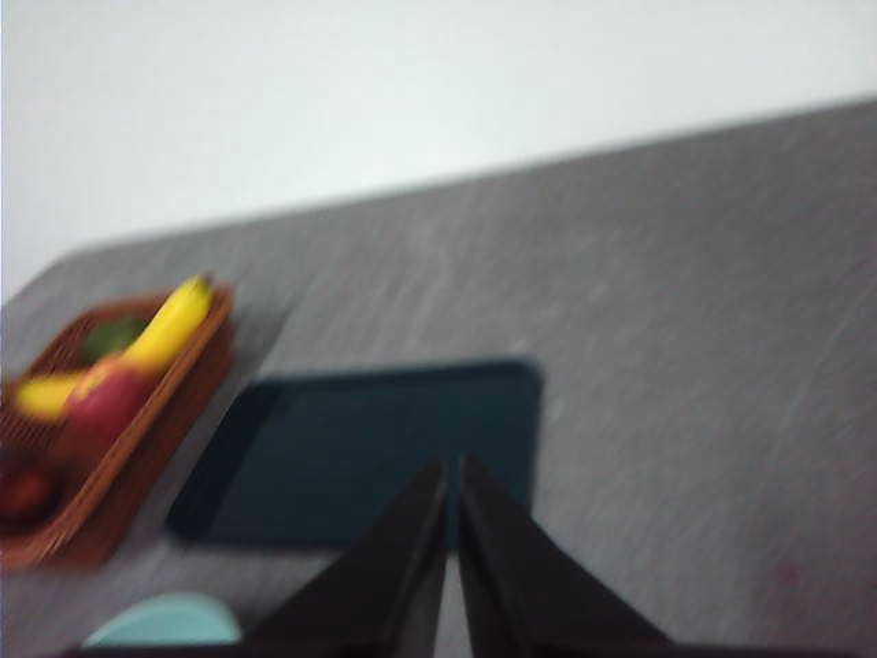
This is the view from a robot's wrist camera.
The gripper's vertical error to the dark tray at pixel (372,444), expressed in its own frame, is 172 mm down.
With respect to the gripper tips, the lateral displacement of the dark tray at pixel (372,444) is 57 mm left.
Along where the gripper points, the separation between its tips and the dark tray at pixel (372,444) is 287 mm.
